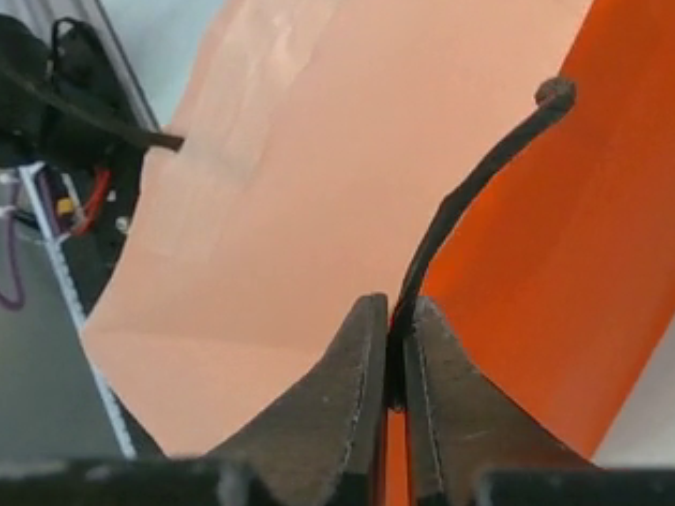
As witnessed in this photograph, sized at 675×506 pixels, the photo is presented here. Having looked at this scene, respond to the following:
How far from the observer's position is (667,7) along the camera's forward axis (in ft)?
0.787

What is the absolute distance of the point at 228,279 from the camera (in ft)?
0.851

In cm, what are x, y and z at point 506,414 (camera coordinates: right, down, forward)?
(1.8, 1.8, 9.1)

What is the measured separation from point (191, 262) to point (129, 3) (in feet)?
1.528

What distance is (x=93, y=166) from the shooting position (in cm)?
63.9

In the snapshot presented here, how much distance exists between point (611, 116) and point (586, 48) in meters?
0.040

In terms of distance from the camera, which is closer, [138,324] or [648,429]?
[138,324]

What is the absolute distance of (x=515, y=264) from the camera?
0.831 feet

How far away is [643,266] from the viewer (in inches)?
13.86

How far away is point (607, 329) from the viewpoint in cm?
35.8

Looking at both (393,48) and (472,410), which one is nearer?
(472,410)

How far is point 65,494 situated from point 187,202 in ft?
0.809

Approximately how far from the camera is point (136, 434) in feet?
1.953

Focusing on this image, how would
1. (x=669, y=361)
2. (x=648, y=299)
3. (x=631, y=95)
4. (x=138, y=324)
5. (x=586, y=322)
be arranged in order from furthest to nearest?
(x=669, y=361) → (x=648, y=299) → (x=586, y=322) → (x=138, y=324) → (x=631, y=95)

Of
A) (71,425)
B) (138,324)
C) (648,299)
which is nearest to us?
(138,324)

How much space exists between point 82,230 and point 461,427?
597mm

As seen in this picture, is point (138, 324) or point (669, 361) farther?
point (669, 361)

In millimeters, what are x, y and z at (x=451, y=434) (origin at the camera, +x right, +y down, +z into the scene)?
(12, 18, 86)

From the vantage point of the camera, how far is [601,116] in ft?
0.801

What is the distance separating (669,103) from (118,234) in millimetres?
448

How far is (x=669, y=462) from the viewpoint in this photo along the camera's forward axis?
420 millimetres

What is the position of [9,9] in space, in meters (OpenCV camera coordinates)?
(-0.284, -0.212, 0.741)

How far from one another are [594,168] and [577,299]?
0.067 meters
